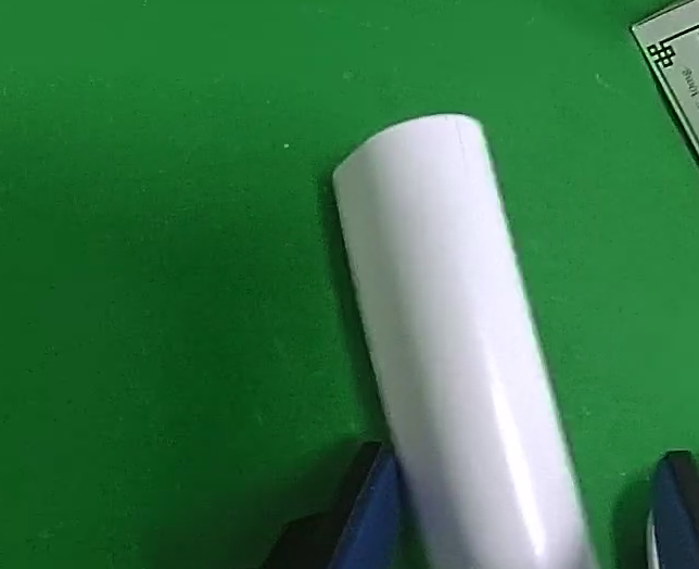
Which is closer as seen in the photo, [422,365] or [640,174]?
[422,365]

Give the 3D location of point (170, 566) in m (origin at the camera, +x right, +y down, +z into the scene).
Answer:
(-0.034, 0.048, 0.108)

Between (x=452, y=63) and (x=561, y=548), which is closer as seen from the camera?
(x=561, y=548)

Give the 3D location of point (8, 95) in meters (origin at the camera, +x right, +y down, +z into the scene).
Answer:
(-0.064, -0.033, 0.106)

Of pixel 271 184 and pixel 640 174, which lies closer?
pixel 271 184

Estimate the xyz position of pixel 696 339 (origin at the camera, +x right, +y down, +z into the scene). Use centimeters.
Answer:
(10.1, 1.7, 17.6)

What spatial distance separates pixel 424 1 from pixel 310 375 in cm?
9.1

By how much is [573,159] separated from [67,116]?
12.3cm

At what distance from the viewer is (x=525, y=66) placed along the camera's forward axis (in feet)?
0.531

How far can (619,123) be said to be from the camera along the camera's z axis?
175mm

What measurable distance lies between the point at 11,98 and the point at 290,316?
0.220ft

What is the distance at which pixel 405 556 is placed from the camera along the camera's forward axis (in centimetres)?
12.7

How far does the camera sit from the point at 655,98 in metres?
0.185

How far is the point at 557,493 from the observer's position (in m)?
0.104

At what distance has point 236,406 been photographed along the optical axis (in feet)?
0.388

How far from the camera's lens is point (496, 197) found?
0.388 ft

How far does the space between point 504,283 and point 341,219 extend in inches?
1.46

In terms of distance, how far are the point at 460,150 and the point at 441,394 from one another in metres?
0.043

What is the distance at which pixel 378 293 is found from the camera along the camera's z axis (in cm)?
11.7

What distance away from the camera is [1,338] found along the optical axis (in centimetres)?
10.2

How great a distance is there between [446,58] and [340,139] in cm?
3.7
